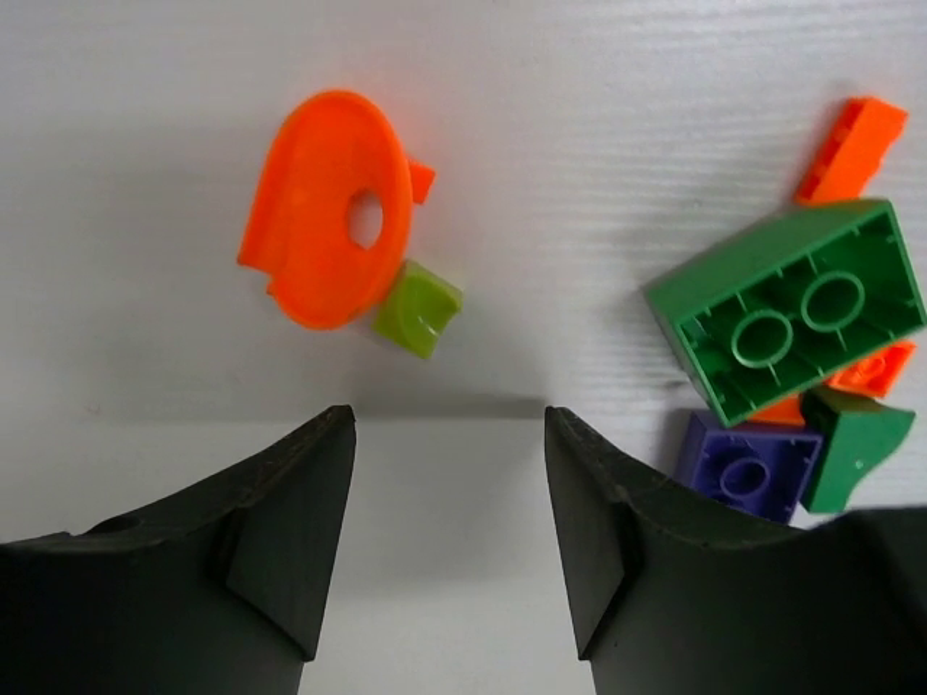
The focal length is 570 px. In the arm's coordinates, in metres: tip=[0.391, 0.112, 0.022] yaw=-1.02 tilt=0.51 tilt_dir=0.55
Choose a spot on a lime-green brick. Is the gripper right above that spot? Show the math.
Lime-green brick: pixel (423, 303)
Going straight down, the gripper lands at: (446, 405)
Error right in the picture ≈ -0.005 m
Error up in the picture ≈ 0.032 m
Picture right, in the arm's axes = (cos(yaw), sin(yaw)) = (cos(-1.02), sin(-1.02)) = (0.523, -0.852)
Picture up, in the arm's axes = (-sin(yaw), cos(yaw)) = (0.852, 0.523)
Move = error right * picture right + error up * picture up = -0.005 * (0.523, -0.852) + 0.032 * (0.852, 0.523) = (0.025, 0.021) m
Target = tip + move = (0.391, 0.112) + (0.025, 0.021) = (0.416, 0.133) m
Distance to move = sqrt(0.025^2 + 0.021^2) = 0.033 m
Lined up (within 0.02 m)? 0.033 >= 0.02, so no
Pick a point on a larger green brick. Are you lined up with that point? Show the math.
Larger green brick: pixel (813, 290)
Going straight down, the gripper lands at: (446, 405)
Error right in the picture ≈ 0.080 m
Error up in the picture ≈ 0.038 m
Picture right, in the arm's axes = (cos(yaw), sin(yaw)) = (cos(-1.02), sin(-1.02)) = (0.523, -0.852)
Picture up, in the arm's axes = (-sin(yaw), cos(yaw)) = (0.852, 0.523)
Move = error right * picture right + error up * picture up = 0.080 * (0.523, -0.852) + 0.038 * (0.852, 0.523) = (0.074, -0.048) m
Target = tip + move = (0.391, 0.112) + (0.074, -0.048) = (0.465, 0.064) m
Distance to move = sqrt(0.074^2 + (-0.048)^2) = 0.088 m
Lined up (within 0.02 m)? 0.088 >= 0.02, so no
